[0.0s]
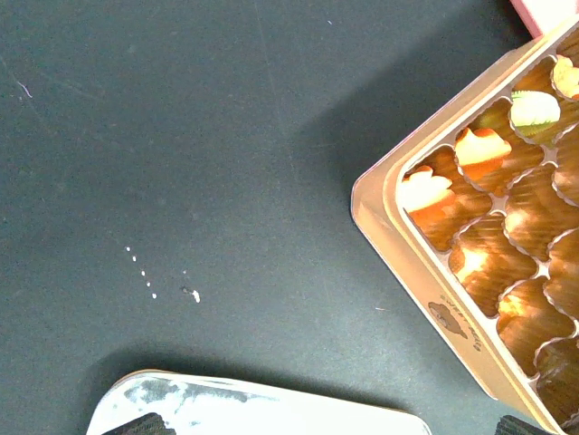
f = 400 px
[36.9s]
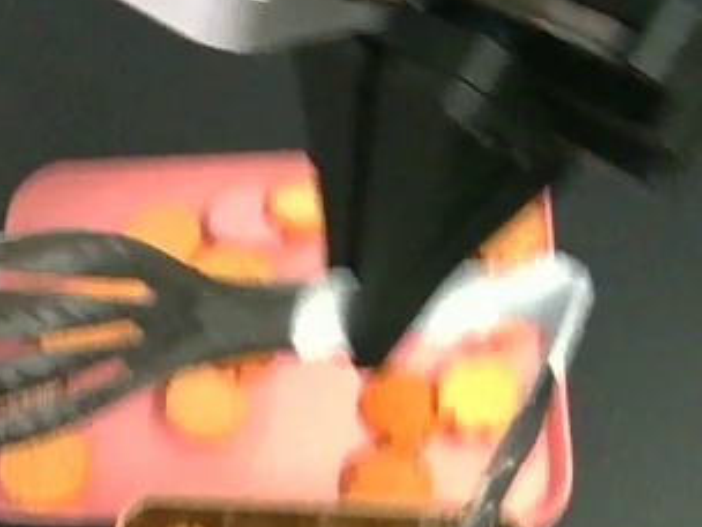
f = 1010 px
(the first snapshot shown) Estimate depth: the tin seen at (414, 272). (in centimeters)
Approximately 20.6 cm.
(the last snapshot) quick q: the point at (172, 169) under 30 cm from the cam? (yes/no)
No.
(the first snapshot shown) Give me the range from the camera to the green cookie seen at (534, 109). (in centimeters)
20.6 cm from the camera.
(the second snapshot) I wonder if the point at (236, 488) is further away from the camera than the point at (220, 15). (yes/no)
Yes.
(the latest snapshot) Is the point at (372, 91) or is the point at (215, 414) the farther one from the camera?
That would be the point at (215, 414).
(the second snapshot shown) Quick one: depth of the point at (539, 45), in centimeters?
Somewhere near 20.1 cm.
